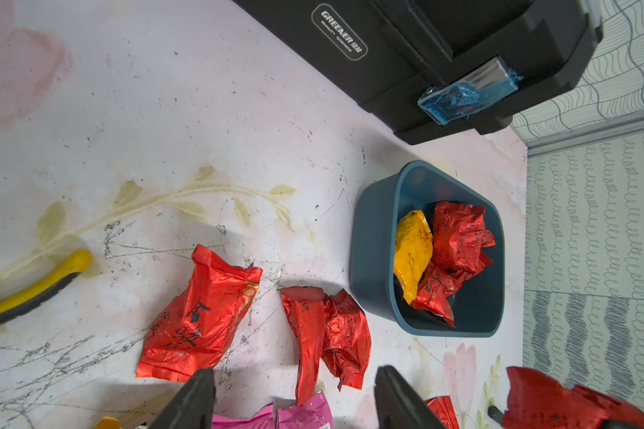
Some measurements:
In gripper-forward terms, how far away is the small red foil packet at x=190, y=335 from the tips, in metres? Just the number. 0.065
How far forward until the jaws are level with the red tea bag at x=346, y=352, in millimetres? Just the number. 115
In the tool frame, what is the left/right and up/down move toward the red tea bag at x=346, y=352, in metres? right by 0.049, down by 0.122
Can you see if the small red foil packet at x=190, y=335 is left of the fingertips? yes
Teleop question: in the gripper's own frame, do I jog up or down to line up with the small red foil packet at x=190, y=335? down
